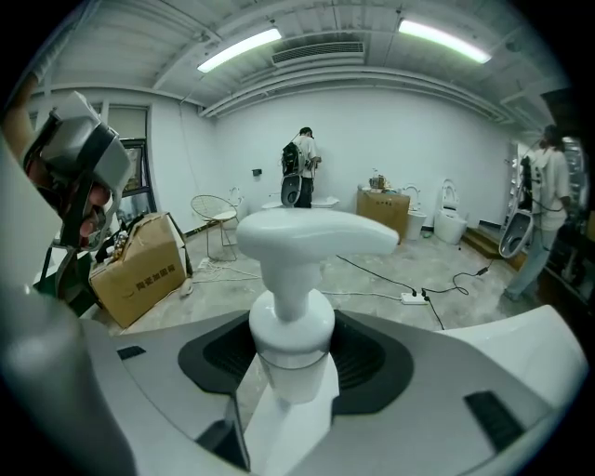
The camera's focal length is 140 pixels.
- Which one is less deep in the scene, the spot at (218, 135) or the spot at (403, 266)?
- The spot at (403, 266).
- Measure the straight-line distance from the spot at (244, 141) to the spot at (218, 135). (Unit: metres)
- About 0.76 m.
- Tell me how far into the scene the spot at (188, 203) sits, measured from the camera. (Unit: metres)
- About 2.28 m.
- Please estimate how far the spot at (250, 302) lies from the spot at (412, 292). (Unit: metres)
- About 1.24 m.
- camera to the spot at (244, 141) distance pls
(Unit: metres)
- About 2.44 m.
